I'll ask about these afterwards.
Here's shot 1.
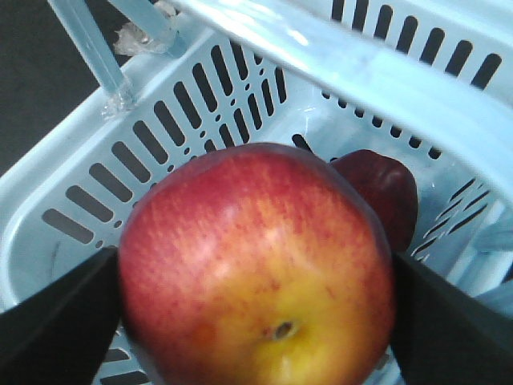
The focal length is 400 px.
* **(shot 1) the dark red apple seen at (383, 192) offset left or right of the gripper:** 7.9 centimetres to the right.
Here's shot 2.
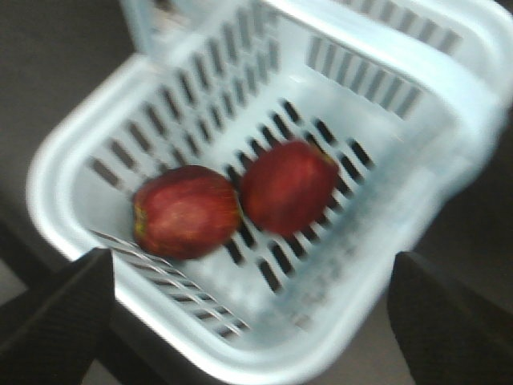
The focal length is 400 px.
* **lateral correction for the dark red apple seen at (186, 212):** Left.
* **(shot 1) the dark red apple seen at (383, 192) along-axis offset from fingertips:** 12.3 centimetres.
